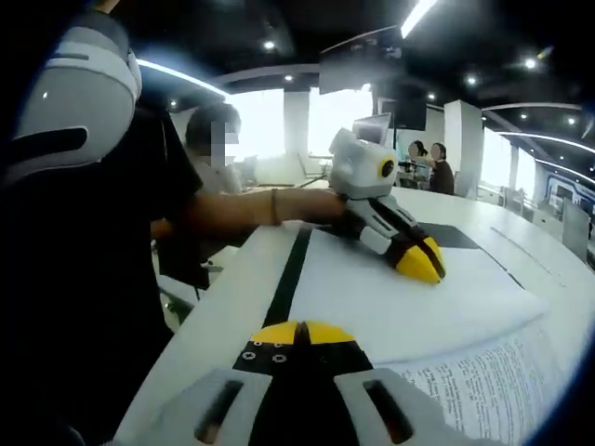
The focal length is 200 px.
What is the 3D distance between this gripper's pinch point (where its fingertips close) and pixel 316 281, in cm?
5.0

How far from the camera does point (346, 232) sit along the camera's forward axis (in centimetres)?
28.4

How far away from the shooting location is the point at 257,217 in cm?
30.0

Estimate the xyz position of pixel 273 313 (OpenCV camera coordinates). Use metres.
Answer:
(-0.021, 0.063, 0.138)

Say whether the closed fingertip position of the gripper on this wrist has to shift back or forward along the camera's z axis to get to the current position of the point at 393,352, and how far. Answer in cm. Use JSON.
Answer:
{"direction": "back", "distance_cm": 2.9}

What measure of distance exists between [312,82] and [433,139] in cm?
312.9

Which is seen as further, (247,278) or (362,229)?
(362,229)

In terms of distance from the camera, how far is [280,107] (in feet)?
12.886

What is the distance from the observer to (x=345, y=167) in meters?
0.207

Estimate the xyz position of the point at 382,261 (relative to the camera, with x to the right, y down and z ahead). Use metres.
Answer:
(0.093, 0.036, 0.208)

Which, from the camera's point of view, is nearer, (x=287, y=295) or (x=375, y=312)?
(x=375, y=312)

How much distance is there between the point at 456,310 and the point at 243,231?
0.308 m

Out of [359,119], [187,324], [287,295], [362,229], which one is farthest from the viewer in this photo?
[359,119]

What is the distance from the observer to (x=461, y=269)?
0.180 metres

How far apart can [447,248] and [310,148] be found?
4423 millimetres

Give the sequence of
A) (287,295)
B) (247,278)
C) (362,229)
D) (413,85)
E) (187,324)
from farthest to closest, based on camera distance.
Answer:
(413,85)
(362,229)
(247,278)
(287,295)
(187,324)

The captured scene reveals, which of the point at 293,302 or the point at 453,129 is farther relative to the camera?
the point at 453,129

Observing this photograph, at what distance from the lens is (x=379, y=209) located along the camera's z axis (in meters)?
0.226

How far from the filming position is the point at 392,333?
4.49 inches

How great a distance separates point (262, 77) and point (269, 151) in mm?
1825

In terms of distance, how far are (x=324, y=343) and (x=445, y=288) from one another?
15.5 centimetres

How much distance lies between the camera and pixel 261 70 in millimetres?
2855

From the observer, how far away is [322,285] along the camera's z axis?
0.169 meters

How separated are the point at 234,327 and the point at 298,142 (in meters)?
4.594

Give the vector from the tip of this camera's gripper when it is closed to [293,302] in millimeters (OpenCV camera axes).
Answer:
(-17, 2, 21)

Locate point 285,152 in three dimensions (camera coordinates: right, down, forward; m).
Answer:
(-0.351, -1.802, 4.324)

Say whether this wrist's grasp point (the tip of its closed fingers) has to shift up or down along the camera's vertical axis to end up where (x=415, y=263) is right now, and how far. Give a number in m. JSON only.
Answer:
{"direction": "up", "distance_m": 0.022}
